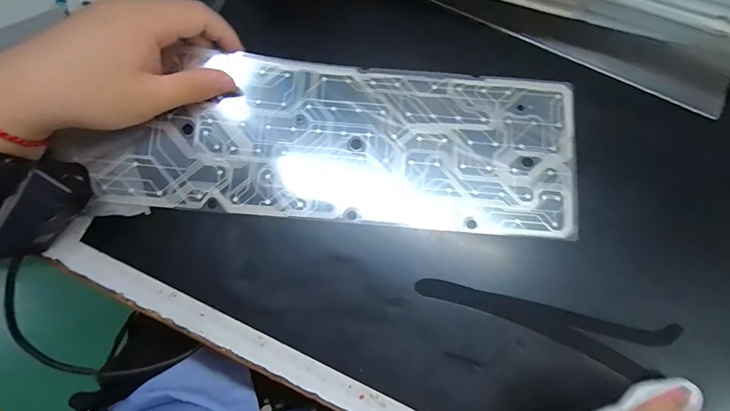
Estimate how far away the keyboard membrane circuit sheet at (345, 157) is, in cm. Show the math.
Endpoints: (55, 137), (577, 180)
Physical size ≈ 38.9 cm
Size in pixels = √((577 - 55)² + (180 - 137)²) = 524 px
Focal length ≈ 370 px
Depth = focal length × physical size / size in pixels = 370 × 38.9 / 524 = 27.5 cm
